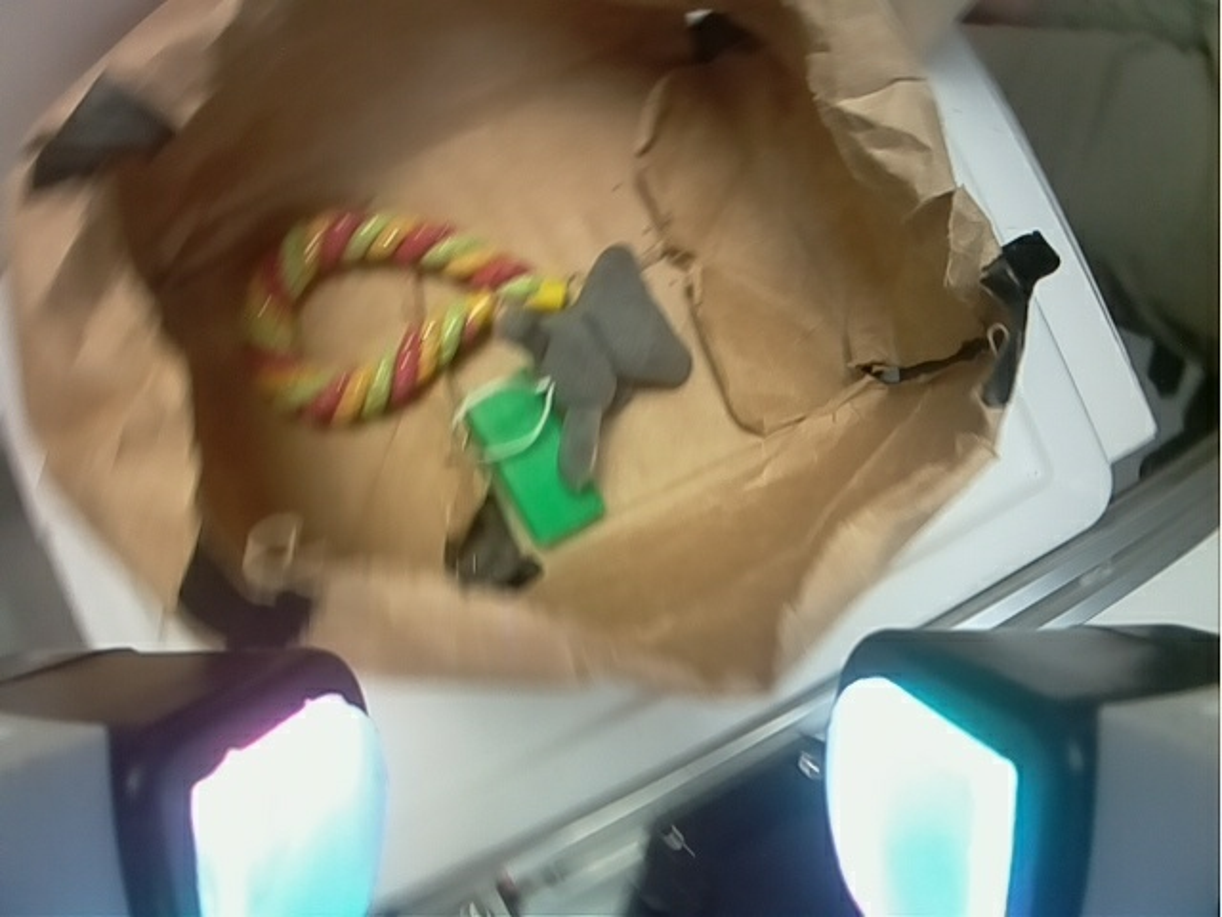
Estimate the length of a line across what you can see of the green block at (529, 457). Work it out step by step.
Actual size ≈ 5.7 cm
Endpoints: (494, 392), (571, 533)
Size in the image = √((571 - 494)² + (533 - 392)²) = 161 px
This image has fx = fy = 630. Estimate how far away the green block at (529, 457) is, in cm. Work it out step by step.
Depth = focal length × actual size / size in the image = 630 × 5.7 / 161 = 22.3 cm
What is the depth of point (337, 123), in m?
0.228
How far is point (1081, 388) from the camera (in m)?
0.258
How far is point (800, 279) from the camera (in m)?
0.253
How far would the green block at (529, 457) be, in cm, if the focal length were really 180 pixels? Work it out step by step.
Depth = focal length × actual size / size in the image = 180 × 5.7 / 161 = 6.4 cm
